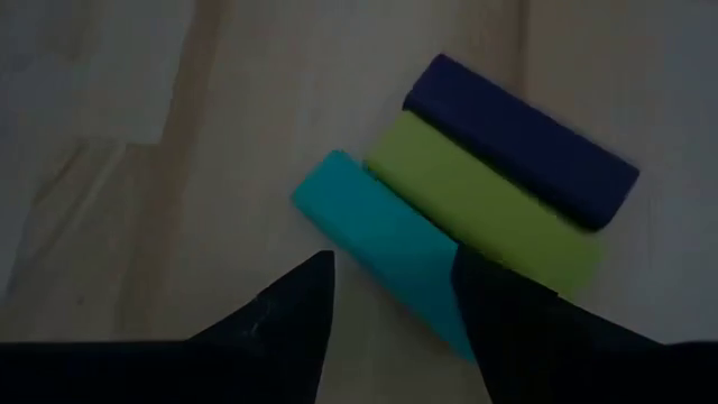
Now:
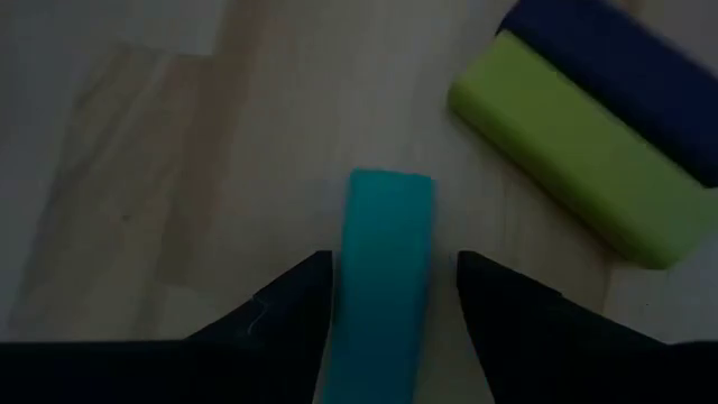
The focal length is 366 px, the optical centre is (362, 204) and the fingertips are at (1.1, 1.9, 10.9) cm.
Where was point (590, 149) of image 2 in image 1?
[486, 207]
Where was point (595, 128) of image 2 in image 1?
[487, 188]
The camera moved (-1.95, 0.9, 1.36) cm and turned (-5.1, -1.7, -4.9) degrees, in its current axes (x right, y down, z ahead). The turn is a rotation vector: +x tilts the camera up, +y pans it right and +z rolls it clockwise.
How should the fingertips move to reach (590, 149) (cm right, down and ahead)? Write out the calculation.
Same point in image 1: (486, 207)
Lens distortion: small
With the camera's turn undone = (486, 207) rotated by (5.1, 1.7, 4.9) degrees = (499, 185)
Parallax in x = 499 - 590 = -91 px
Pixels from centre = 499 - 362 = 137 px
Depth = (focal length × move right - pixels from centre × move ahead) / parallax = (366 × (-1.95) - 137 × 1.36) / (-91) = (-713.7 - 186.32) / (-91) = -900.02 / (-91) = 9.9 cm
Right of the camera = (x - centre x) × depth / focal length = (590 - 362) × 9.9 / 366 = 6.2 cm
Down from the camera = (y - centre y) × depth / focal length = (149 - 204) × 9.9 / 366 = -1.5 cm
From the fingertips = (right, down, depth) - fingertips = (6.2, -1.5, 9.9) - (1.1, 1.9, 10.9) = (5.1, -3.4, -1.0) cm
Would the fingertips close on that exact spot? no
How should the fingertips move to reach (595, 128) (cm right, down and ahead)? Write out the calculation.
Same point in image 1: (487, 188)
Lens distortion: small
With the camera's turn undone = (487, 188) rotated by (5.1, 1.7, 4.9) degrees = (502, 166)
Parallax in x = 502 - 595 = -93 px
Pixels from centre = 502 - 362 = 140 px
Depth = (focal length × move right - pixels from centre × move ahead) / parallax = (366 × (-1.95) - 140 × 1.36) / (-93) = (-713.7 - 190.4) / (-93) = -904.1 / (-93) = 9.7 cm
Right of the camera = (x - centre x) × depth / focal length = (595 - 362) × 9.7 / 366 = 6.2 cm
Down from the camera = (y - centre y) × depth / focal length = (128 - 204) × 9.7 / 366 = -2.0 cm
From the fingertips = (right, down, depth) - fingertips = (6.2, -2.0, 9.7) - (1.1, 1.9, 10.9) = (5.1, -3.9, -1.2) cm
Would the fingertips close on that exact spot? no
